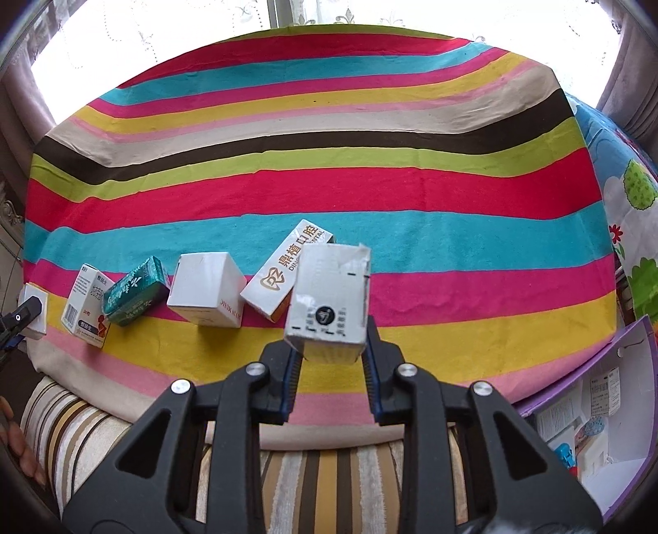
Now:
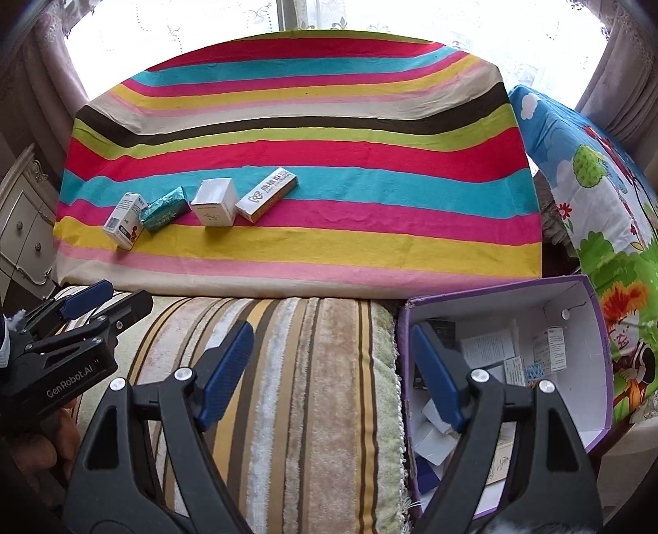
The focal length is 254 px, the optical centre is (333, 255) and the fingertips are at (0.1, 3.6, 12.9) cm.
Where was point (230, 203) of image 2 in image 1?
[231, 295]
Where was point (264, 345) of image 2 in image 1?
out of view
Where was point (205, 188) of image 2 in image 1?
[187, 269]
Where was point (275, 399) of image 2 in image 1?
out of view
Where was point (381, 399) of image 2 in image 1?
out of view
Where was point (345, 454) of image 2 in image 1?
out of view
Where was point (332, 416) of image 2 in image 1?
out of view
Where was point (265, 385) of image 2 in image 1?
out of view
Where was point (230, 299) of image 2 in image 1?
[269, 455]
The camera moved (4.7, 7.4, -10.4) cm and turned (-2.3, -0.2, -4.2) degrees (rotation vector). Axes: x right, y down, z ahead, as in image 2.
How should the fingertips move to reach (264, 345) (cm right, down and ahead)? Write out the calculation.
In image 1: out of view, so can't triangulate
Depth by eye ≈ 15.9 cm
Right of the camera ≈ -4.7 cm
Down from the camera ≈ 6.0 cm
From the fingertips = (right, down, depth) - fingertips = (-4.7, 6.0, 15.9) - (0.1, 3.6, 12.9) = (-4.8, 2.4, 3.0) cm
Would the fingertips close on that exact spot? no
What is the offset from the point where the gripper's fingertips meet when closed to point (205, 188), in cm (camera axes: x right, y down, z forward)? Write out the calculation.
In image 1: (187, 269)
Lens distortion: too large to triangulate
Depth by eye ≈ 25.2 cm
Right of the camera ≈ -14.5 cm
Down from the camera ≈ -7.6 cm
From the fingertips = (right, down, depth) - fingertips = (-14.5, -7.6, 25.2) - (0.1, 3.6, 12.9) = (-14.6, -11.2, 12.3) cm
Would the fingertips close on that exact spot? no
